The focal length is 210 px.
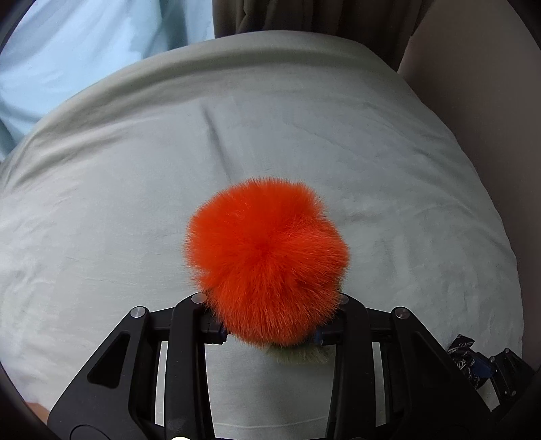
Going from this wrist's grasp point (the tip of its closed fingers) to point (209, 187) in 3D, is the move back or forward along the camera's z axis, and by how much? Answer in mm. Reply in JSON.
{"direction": "forward", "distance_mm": 45}

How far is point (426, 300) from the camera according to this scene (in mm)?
135

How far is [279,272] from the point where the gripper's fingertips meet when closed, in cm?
6.8

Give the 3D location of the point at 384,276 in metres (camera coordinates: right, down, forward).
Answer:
(0.093, 0.054, 0.146)

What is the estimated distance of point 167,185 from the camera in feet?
0.574

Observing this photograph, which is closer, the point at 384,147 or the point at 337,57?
the point at 384,147

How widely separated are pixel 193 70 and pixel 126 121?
0.120 m

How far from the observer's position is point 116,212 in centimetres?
16.1

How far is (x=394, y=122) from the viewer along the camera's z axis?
0.231 m

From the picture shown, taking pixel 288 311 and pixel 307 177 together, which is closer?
pixel 288 311

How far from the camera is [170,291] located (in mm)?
136

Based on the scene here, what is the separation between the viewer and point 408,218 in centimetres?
17.1

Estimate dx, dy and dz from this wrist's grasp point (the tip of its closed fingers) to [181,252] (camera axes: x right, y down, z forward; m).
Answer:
(-0.069, -0.002, 0.020)

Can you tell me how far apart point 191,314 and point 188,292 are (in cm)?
7.6

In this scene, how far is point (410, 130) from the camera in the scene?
22.8cm

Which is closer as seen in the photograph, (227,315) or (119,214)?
(227,315)

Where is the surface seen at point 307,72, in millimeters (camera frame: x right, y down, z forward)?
(54, -203, 258)

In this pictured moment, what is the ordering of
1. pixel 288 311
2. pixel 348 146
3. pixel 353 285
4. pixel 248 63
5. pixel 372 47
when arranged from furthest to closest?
pixel 372 47
pixel 248 63
pixel 348 146
pixel 353 285
pixel 288 311

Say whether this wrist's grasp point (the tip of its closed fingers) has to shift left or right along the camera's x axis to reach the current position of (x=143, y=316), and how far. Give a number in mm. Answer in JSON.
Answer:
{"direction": "left", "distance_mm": 51}

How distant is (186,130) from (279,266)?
198mm

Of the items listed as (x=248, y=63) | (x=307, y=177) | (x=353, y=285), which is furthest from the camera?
(x=248, y=63)

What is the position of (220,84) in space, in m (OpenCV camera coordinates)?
(-0.067, -0.169, 0.238)

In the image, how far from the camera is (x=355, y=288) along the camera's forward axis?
142 mm

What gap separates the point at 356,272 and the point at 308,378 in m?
0.089

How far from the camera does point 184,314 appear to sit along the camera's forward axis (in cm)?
6.9

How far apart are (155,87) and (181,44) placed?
392 mm

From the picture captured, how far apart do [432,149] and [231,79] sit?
296 millimetres
